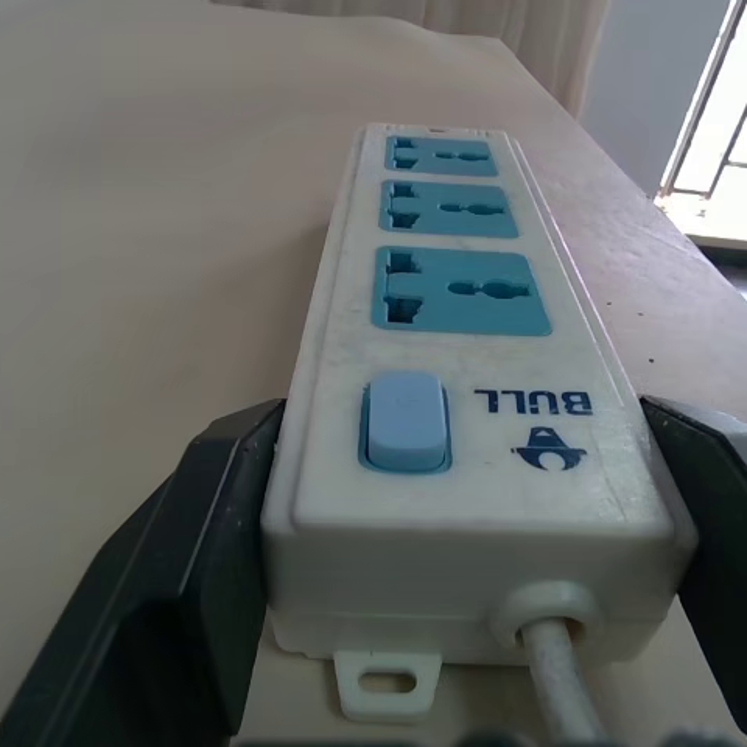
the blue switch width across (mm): 12
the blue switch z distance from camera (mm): 88
